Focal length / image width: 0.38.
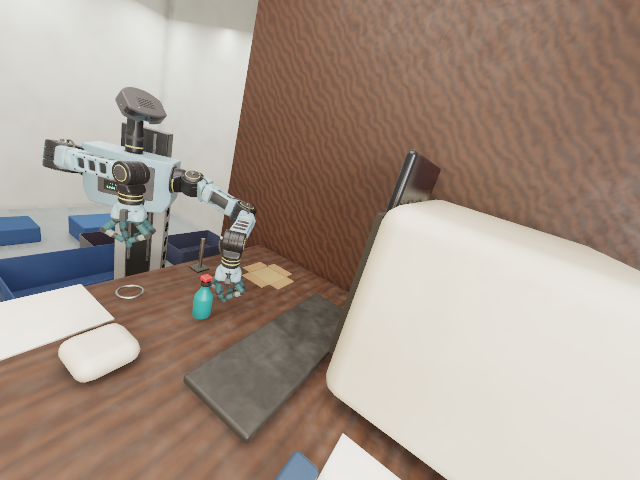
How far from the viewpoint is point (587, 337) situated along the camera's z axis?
0.394 metres

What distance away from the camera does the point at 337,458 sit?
572 millimetres

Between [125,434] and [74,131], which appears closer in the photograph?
[125,434]

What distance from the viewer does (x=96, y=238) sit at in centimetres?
228.6

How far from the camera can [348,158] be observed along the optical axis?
119.1 cm

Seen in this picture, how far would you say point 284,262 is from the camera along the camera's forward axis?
1.410 m

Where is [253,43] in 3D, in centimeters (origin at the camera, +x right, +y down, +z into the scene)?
(-34.2, -101.0, 135.5)

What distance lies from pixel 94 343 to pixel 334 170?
40.46 inches

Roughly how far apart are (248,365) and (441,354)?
19.10 inches

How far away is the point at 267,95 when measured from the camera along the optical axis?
1.360 m

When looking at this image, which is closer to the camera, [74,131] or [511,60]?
[511,60]

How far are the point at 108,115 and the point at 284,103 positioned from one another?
2.775 metres

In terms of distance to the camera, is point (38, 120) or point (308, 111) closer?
point (308, 111)

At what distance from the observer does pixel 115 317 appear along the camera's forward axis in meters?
0.768

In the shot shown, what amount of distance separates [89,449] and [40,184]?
340.5 cm

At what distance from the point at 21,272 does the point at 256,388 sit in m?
1.993

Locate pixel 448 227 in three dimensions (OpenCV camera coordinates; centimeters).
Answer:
(23.6, -2.3, 48.4)

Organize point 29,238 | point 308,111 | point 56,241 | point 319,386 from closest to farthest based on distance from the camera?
point 319,386 < point 308,111 < point 29,238 < point 56,241

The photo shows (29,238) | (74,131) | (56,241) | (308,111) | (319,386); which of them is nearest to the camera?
(319,386)

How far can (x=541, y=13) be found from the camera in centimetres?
80.9

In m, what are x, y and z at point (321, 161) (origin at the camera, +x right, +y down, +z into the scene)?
(0.007, -0.376, 1.261)

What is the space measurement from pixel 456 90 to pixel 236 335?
1.134 metres

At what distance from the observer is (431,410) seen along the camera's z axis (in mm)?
532
